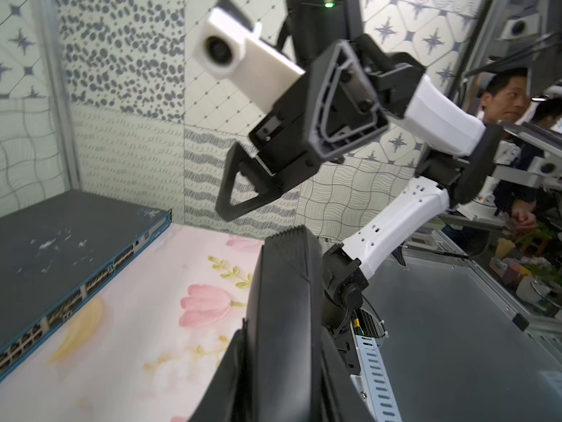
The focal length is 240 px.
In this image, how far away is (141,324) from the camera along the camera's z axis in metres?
0.423

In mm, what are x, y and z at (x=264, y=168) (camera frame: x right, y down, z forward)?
(-17, -42, 246)

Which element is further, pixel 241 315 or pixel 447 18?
pixel 447 18

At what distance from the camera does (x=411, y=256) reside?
78.5cm

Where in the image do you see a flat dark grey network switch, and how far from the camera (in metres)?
(37, 256), 0.452 metres

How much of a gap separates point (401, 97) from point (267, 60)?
0.579ft

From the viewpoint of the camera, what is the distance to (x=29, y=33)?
0.562m

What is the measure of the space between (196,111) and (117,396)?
0.590 meters

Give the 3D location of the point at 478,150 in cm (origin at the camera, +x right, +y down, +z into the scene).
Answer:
(31.6, -9.1, 37.9)

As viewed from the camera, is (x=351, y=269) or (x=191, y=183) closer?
(x=351, y=269)

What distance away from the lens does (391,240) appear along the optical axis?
0.415 m

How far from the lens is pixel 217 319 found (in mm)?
459

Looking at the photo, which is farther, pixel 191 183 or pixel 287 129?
pixel 191 183

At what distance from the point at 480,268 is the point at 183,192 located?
39.47 inches

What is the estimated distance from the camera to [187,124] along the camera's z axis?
66.7cm

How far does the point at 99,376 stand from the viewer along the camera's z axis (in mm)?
343

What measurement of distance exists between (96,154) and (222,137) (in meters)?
0.399

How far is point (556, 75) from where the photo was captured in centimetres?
44.8
